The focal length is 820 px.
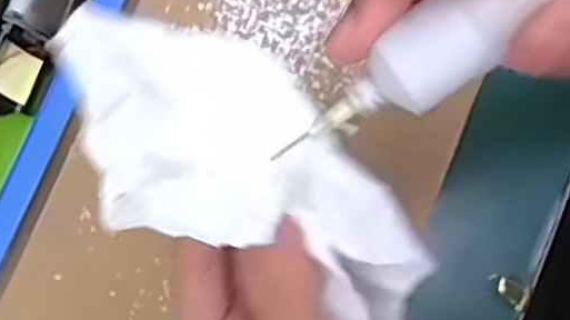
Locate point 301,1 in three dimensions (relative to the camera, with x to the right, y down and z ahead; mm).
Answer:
(8, -82, 430)

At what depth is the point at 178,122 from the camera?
23.1 cm

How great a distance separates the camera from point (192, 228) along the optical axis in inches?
8.02

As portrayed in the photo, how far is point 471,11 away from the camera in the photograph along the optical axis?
8.15 inches

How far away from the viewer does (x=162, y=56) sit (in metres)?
0.237

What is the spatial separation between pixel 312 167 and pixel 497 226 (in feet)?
0.700

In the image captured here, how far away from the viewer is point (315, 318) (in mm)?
240

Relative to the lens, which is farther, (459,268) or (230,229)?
(459,268)

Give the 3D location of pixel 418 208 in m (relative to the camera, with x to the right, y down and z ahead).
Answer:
(0.067, 0.025, 0.423)

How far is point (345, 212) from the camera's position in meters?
0.233

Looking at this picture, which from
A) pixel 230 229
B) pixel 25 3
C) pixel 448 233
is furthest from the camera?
pixel 448 233

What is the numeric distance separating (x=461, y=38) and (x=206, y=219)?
77 millimetres

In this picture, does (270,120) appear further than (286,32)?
No

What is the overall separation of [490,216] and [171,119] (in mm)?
235

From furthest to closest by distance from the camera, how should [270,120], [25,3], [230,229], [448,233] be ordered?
[448,233] → [25,3] → [270,120] → [230,229]

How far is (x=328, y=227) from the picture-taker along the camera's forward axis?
234mm

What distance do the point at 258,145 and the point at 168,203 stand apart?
1.40 inches

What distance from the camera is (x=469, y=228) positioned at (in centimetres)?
42.0

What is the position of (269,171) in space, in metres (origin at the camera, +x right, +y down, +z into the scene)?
(-0.004, 0.003, 0.228)

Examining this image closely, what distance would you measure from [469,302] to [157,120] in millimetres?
234

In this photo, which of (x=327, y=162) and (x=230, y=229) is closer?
(x=230, y=229)

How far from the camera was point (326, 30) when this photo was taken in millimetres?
426
